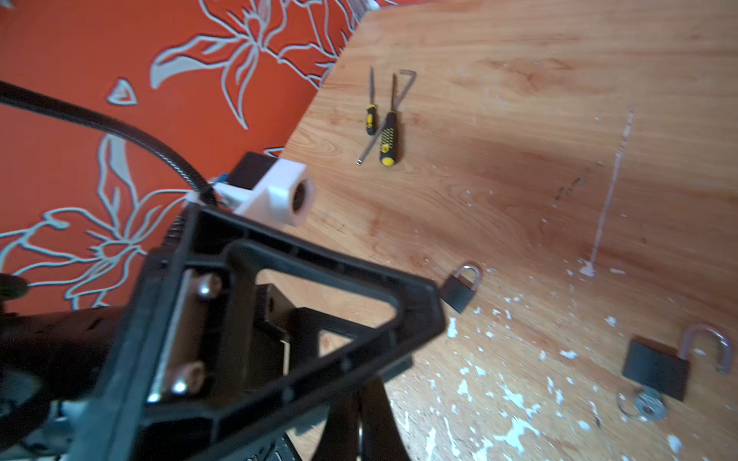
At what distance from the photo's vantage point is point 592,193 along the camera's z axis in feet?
0.884

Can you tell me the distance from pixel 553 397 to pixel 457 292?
113 millimetres

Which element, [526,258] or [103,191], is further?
[103,191]

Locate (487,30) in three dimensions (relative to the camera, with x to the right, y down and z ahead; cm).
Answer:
(20.4, -29.0, 41.6)

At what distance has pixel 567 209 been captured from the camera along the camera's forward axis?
10.84 inches

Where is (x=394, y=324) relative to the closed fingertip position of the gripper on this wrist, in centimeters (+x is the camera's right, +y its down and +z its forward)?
(1.0, -2.4, -2.2)

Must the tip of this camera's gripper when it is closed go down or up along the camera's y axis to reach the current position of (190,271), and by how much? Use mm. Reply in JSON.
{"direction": "up", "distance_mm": 38}

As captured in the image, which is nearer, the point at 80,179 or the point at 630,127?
the point at 630,127

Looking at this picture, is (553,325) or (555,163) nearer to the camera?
(553,325)

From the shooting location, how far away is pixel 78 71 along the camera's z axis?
0.385m

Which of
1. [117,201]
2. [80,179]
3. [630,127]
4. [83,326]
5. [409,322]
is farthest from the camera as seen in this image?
[117,201]

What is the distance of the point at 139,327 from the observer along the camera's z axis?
0.061m

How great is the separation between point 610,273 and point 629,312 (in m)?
0.032

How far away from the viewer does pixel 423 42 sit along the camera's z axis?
0.483 meters

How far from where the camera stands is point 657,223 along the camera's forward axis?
0.237m

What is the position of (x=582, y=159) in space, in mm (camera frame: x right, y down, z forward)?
(245, -66, 285)

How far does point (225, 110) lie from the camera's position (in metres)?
0.538

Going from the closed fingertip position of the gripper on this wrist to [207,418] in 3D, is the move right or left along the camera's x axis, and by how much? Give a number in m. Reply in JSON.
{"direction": "left", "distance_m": 0.032}

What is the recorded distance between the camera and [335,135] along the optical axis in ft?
1.698

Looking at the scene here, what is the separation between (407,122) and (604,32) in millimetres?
261

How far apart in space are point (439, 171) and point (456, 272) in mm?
138

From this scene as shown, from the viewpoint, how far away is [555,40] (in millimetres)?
351

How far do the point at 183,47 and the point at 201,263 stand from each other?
56.0 centimetres

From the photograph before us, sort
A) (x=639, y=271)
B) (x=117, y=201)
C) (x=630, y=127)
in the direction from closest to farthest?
1. (x=639, y=271)
2. (x=630, y=127)
3. (x=117, y=201)

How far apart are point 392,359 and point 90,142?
59.0 centimetres

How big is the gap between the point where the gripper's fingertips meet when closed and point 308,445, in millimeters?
318

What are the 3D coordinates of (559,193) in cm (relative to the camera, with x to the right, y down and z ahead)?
(21.8, -3.0, 28.4)
